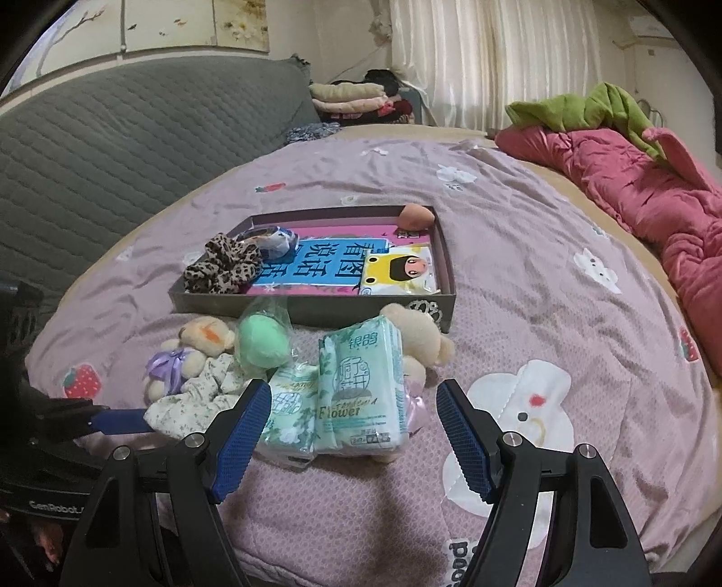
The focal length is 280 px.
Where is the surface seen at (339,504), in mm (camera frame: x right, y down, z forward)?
(-10, 115, 135)

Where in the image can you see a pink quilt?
(641,190)

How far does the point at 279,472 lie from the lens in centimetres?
15.2

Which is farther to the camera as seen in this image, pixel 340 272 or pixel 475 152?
pixel 475 152

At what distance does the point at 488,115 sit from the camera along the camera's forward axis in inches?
76.58

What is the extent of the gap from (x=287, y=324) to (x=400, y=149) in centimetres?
76.5

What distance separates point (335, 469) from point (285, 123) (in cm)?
155.9

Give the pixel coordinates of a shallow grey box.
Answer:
(312, 312)

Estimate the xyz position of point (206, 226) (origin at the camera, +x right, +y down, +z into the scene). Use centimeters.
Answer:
(-29.5, -16.2, 47.6)

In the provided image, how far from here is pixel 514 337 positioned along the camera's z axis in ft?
0.72

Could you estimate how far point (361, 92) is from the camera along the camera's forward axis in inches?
56.81

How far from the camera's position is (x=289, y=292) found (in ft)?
0.94

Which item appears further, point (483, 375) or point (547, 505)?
point (483, 375)

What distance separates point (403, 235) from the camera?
373 millimetres

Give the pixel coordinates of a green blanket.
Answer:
(587, 109)

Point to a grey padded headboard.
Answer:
(113, 131)

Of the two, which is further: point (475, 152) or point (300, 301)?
point (475, 152)

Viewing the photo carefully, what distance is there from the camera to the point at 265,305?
0.724ft

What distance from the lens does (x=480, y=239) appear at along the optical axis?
0.34 m

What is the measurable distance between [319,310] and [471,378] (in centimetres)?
13.6

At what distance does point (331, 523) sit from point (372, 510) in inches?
0.98
